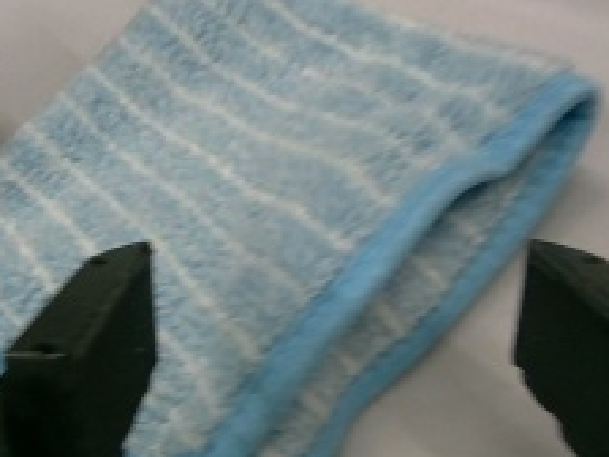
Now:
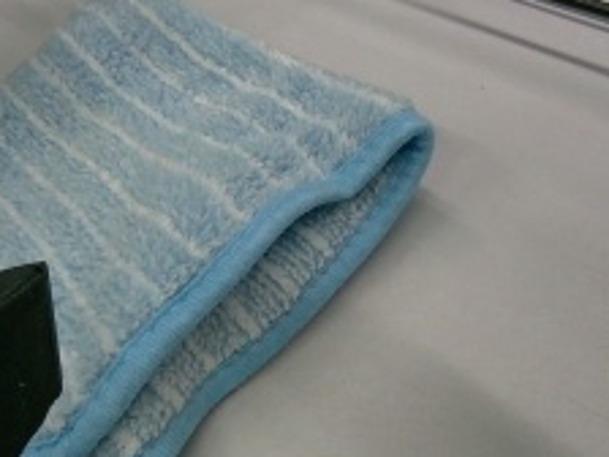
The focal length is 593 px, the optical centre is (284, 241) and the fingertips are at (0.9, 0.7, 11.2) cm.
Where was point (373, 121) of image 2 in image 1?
[528, 86]
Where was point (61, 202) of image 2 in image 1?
[167, 192]
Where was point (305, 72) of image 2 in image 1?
[433, 35]
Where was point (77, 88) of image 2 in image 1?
[171, 67]
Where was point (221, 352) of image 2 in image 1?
[364, 355]
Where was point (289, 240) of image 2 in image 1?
[436, 226]
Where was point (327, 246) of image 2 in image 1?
[477, 231]
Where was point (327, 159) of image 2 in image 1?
[474, 132]
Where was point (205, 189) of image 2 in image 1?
[339, 171]
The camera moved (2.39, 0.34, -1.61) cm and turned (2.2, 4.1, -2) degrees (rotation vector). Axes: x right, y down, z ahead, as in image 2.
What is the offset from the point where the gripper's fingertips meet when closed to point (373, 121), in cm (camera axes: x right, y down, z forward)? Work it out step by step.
Same point in image 1: (528, 86)
Lens distortion: small
Corrected for the turn = (528, 86) rotated by (-2.2, -4.1, 2) degrees = (482, 121)
Shift in x = 482 - 373 = 109 px
Pixels from centre = 482 - 284 = 198 px
Depth = (focal length * move right - pixels from centre * move ahead) / shift = (593 * 2.39 - 198 * (-1.61)) / 109 = (1417.27 - (-318.78)) / 109 = 1736.05 / 109 = 15.9 cm
Right of the camera = (x - centre x) * depth / focal length = (373 - 284) * 15.9 / 593 = 2.4 cm
Down from the camera = (y - centre y) * depth / focal length = (121 - 241) * 15.9 / 593 = -3.2 cm
Offset = (right, down, depth) - fingertips = (2.4, -3.2, 15.9) - (0.9, 0.7, 11.2) = (1.5, -3.9, 4.7) cm
If I closed now, would that point be between the fingertips? no
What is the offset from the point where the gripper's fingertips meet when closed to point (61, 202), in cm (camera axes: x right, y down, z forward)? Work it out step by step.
Same point in image 1: (167, 192)
Lens distortion: small
Corrected for the turn = (167, 192) rotated by (-2.2, -4.1, 2) degrees = (124, 209)
Shift in x = 124 - 61 = 63 px
Pixels from centre = 124 - 284 = -160 px
Depth = (focal length * move right - pixels from centre * move ahead) / shift = (593 * 2.39 - (-160) * (-1.61)) / 63 = (1417.27 - 257.6) / 63 = 1159.67 / 63 = 18.4 cm
Right of the camera = (x - centre x) * depth / focal length = (61 - 284) * 18.4 / 593 = -6.9 cm
Down from the camera = (y - centre y) * depth / focal length = (202 - 241) * 18.4 / 593 = -1.2 cm
Offset = (right, down, depth) - fingertips = (-6.9, -1.2, 18.4) - (0.9, 0.7, 11.2) = (-7.8, -1.9, 7.2) cm
If I closed now, would that point be between the fingertips? no
